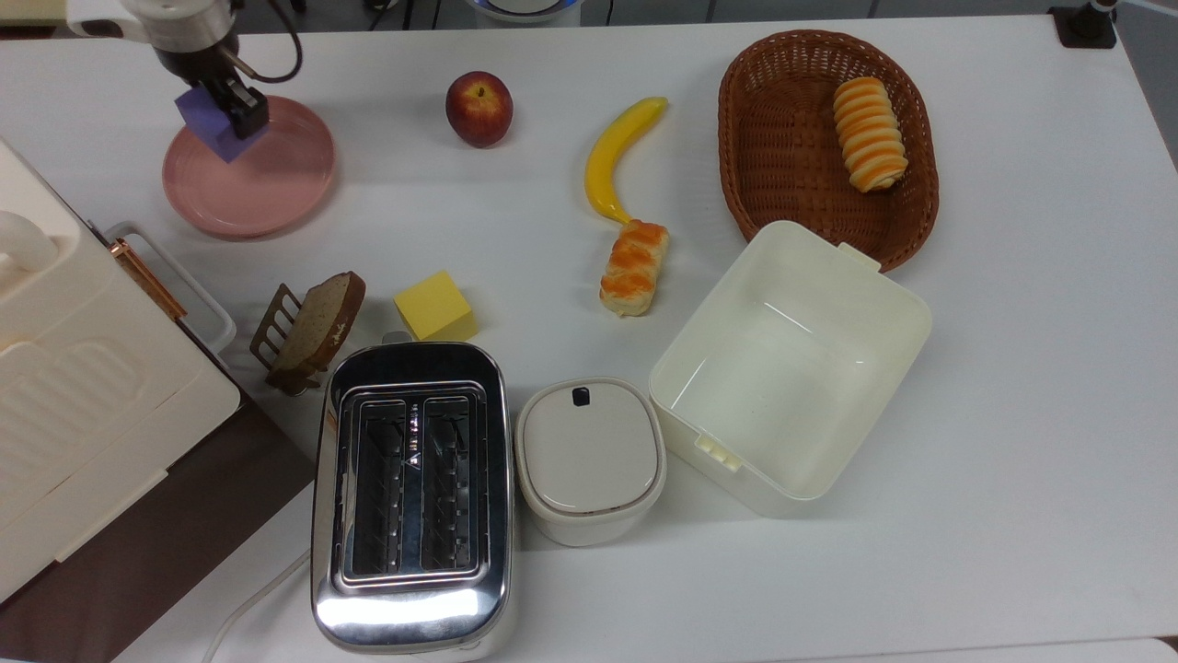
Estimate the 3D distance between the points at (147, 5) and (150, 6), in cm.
0.2
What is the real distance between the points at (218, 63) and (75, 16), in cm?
11.4
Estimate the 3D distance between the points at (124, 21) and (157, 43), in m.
0.030
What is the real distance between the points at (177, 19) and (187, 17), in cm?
0.8
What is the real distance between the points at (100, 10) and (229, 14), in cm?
9.8
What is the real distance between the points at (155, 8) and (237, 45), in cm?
11.4
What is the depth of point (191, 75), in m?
0.757
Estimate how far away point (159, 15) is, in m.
0.669
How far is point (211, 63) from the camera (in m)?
0.747
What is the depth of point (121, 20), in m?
0.681
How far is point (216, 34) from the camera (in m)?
0.714
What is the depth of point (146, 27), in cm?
68.4
